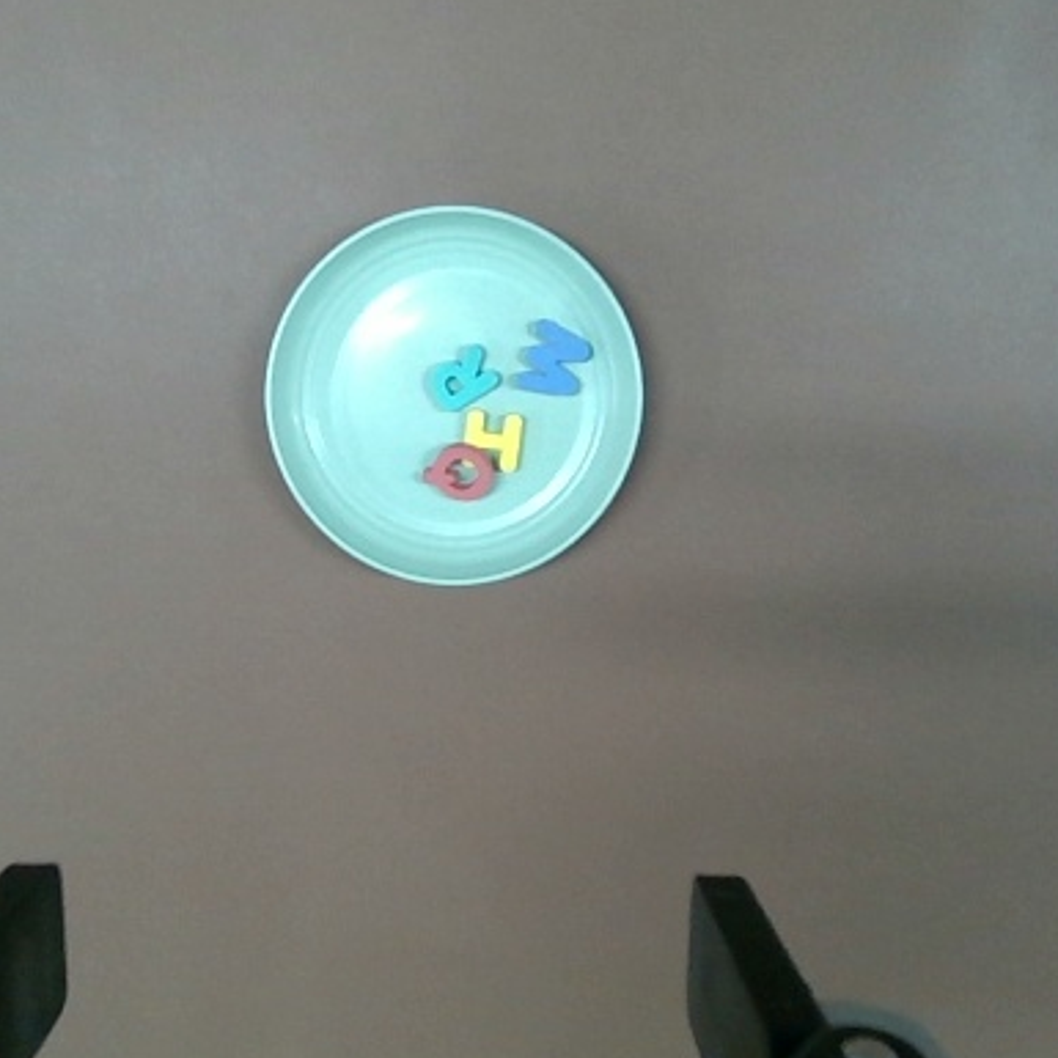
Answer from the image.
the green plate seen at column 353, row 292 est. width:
7.9 inches
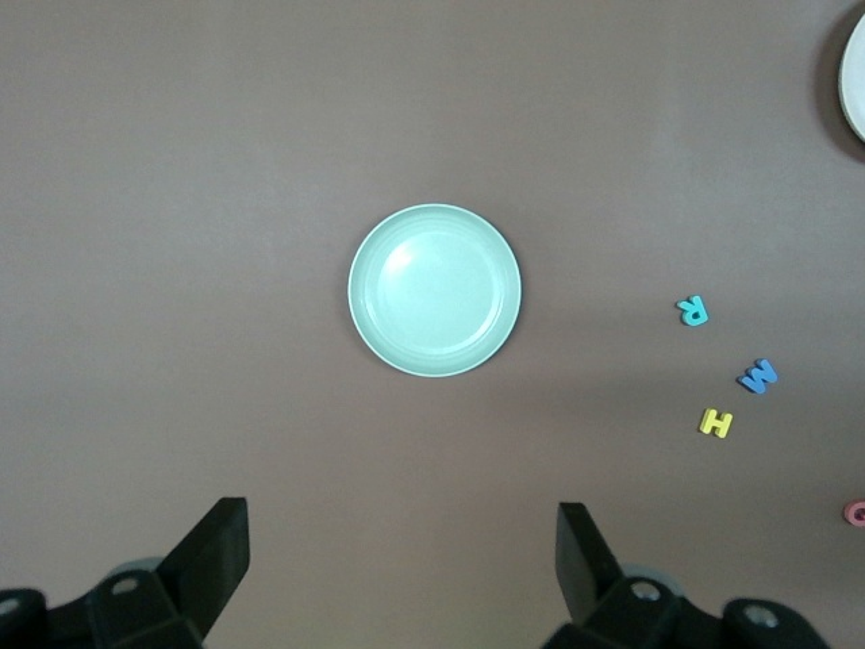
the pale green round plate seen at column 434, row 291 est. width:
7.9 inches
